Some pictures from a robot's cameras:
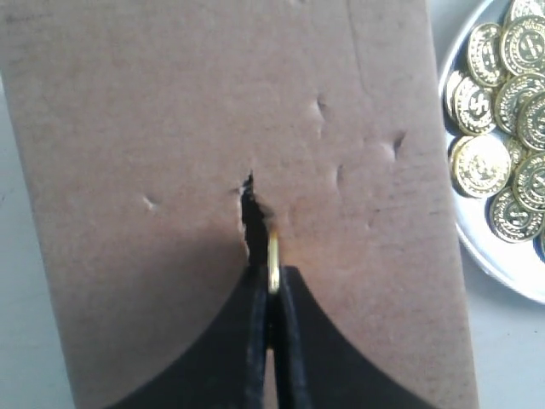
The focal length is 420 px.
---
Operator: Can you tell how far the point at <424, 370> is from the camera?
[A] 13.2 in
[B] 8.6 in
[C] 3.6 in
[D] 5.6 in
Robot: [D] 5.6 in
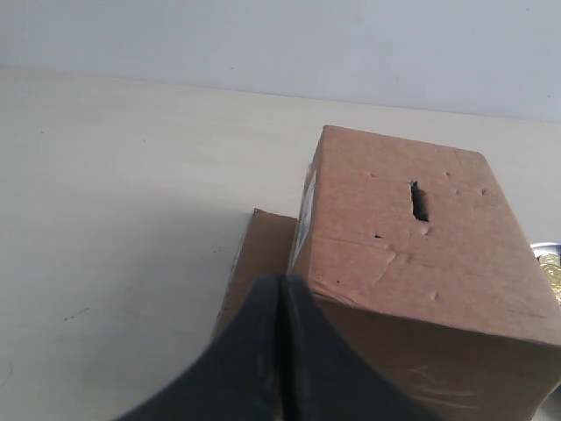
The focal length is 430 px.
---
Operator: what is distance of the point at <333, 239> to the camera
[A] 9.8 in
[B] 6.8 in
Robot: [A] 9.8 in
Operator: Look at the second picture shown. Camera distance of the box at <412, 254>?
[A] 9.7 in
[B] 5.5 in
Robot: [A] 9.7 in
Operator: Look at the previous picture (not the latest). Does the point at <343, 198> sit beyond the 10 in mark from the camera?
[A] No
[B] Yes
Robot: [A] No
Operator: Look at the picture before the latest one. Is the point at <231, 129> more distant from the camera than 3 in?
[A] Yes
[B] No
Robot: [A] Yes
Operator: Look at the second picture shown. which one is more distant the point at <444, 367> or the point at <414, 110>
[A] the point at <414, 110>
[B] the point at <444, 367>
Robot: [A] the point at <414, 110>
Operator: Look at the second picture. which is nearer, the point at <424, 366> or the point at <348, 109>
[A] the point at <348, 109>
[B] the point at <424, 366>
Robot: [B] the point at <424, 366>
